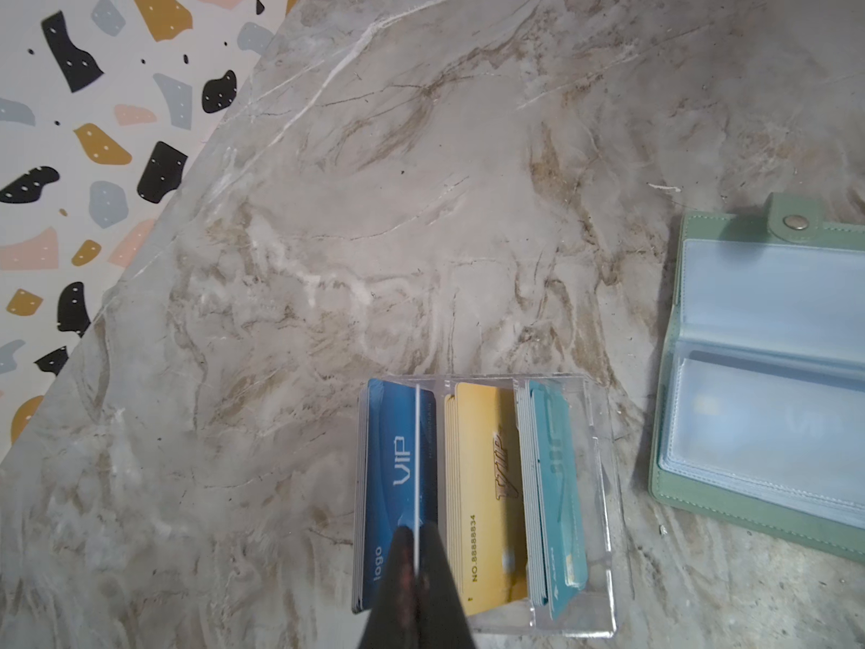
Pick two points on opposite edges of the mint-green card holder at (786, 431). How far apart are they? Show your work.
Actual span ≈ 15.4 cm
Edges: (783, 538), (818, 204)
Span in pixels = √((818 − 783)² + (538 − 204)²) = 336 px
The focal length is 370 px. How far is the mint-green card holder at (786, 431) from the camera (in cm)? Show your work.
Depth = focal length × actual span ÷ span in pixels = 370 × 15.4 ÷ 336 = 17.0 cm
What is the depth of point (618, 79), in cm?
26.0
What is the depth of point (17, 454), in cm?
32.5
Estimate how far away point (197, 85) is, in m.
0.362
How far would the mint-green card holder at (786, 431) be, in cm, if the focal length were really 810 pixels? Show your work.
Depth = focal length × actual span ÷ span in pixels = 810 × 15.4 ÷ 336 = 37.1 cm
